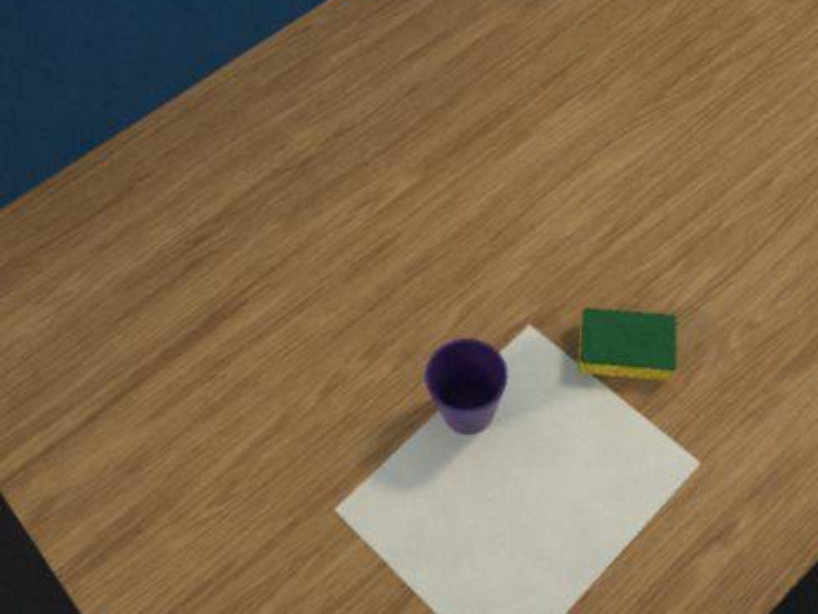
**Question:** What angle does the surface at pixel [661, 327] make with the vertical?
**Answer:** approximately 90 deg

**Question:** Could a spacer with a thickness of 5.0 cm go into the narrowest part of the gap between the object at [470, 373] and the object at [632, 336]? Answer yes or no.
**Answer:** yes

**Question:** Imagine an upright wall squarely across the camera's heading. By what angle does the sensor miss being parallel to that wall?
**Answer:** approximately 59 deg

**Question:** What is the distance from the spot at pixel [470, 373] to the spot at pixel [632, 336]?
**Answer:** approximately 15.4 cm

